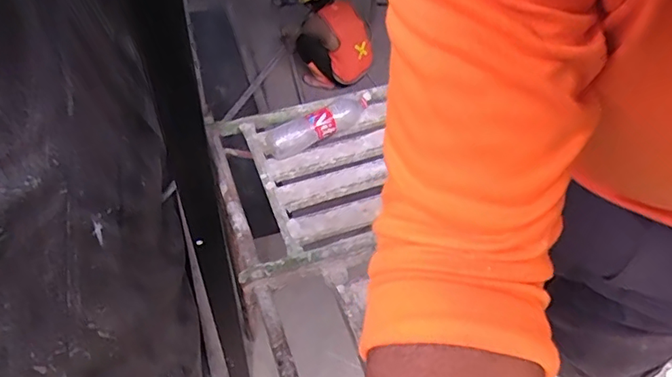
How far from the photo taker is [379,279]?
29.0 centimetres

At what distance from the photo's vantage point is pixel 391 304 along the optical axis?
276 millimetres

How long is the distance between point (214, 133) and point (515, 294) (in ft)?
4.385

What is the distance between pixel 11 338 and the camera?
33.51 inches

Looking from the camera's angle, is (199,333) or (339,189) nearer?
(339,189)

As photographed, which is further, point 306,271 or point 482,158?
point 306,271

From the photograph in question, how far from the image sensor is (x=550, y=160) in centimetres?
24.6

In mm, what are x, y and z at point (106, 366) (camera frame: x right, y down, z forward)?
(-524, 407, 1230)

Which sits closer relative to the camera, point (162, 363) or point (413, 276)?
point (413, 276)

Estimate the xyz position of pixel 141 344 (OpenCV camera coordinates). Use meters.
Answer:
(-0.584, 0.470, 1.615)

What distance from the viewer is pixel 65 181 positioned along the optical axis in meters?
1.239

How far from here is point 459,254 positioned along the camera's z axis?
27.4 cm

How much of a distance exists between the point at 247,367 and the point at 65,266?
1.725 meters

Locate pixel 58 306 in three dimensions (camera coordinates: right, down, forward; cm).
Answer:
(-56.3, 24.0, 108.9)

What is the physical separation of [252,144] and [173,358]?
86.4 cm

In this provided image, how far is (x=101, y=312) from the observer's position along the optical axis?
49.65 inches

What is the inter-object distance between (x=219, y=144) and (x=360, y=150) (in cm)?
40.2

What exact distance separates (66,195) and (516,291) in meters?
1.185

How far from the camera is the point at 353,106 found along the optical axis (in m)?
1.526

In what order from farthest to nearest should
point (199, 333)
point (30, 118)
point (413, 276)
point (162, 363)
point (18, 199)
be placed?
1. point (199, 333)
2. point (162, 363)
3. point (30, 118)
4. point (18, 199)
5. point (413, 276)

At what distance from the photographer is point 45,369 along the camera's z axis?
915mm

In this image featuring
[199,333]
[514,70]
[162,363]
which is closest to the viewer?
[514,70]

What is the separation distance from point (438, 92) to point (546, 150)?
5.5 centimetres
